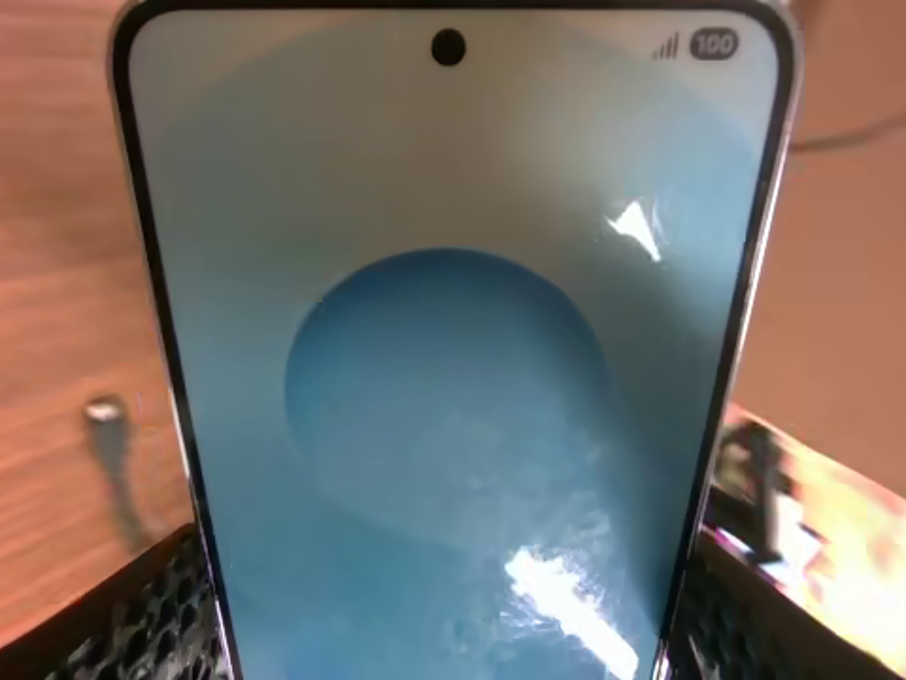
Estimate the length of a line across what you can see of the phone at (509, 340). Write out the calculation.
Real size ≈ 6.9 cm
Endpoints: (163, 340), (738, 340)
Apparent size = 738 - 163 = 575 px
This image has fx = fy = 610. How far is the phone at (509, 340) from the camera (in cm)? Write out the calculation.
Depth = focal length * real size / apparent size = 610 * 6.9 / 575 = 7.3 cm
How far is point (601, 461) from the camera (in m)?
0.080
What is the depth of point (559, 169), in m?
0.066
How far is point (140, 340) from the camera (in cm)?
23.3
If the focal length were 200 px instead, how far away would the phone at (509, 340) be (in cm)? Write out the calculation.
Depth = focal length * real size / apparent size = 200 * 6.9 / 575 = 2.4 cm
